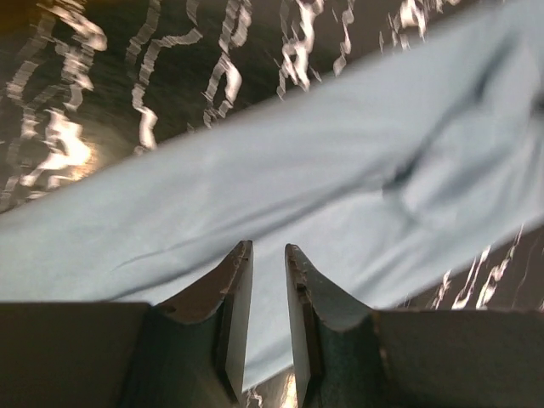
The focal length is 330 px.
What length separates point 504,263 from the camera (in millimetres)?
406

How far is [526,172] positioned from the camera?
0.380m

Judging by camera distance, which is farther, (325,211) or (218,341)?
(325,211)

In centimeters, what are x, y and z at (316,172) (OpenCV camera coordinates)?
(3.9, -3.1, 30.0)

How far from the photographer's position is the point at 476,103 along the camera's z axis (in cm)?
33.6

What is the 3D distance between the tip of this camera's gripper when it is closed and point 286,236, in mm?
157

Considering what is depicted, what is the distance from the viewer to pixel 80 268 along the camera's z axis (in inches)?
10.13

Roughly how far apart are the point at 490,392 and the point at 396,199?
0.323 metres

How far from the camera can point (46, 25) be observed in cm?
21.6

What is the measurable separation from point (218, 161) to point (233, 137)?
2.3 cm

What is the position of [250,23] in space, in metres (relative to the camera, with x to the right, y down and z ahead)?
(-0.018, -0.142, 0.253)

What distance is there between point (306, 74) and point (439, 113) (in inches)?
5.73

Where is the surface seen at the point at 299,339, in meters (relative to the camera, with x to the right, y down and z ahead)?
(0.007, 0.038, 0.094)

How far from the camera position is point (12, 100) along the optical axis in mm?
220

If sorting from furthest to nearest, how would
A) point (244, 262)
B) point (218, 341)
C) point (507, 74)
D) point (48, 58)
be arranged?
point (507, 74)
point (48, 58)
point (244, 262)
point (218, 341)

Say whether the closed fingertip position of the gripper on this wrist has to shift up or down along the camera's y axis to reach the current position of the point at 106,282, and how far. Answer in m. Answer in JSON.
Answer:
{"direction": "down", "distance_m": 0.042}

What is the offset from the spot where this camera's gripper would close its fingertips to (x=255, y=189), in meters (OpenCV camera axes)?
(-0.013, -0.034, 0.137)

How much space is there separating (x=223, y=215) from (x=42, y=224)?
135 mm

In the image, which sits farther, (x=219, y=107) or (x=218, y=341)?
(x=219, y=107)

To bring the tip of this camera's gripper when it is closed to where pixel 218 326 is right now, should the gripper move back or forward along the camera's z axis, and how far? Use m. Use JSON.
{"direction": "back", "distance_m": 0.080}

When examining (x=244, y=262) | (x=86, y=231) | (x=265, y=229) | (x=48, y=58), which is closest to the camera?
(x=244, y=262)

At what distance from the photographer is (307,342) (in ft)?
0.242

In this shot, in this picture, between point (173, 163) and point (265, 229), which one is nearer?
point (173, 163)

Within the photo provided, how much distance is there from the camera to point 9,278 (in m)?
0.244

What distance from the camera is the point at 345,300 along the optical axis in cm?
8.3

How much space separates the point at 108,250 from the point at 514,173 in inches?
16.86

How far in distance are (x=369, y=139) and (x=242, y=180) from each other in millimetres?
125
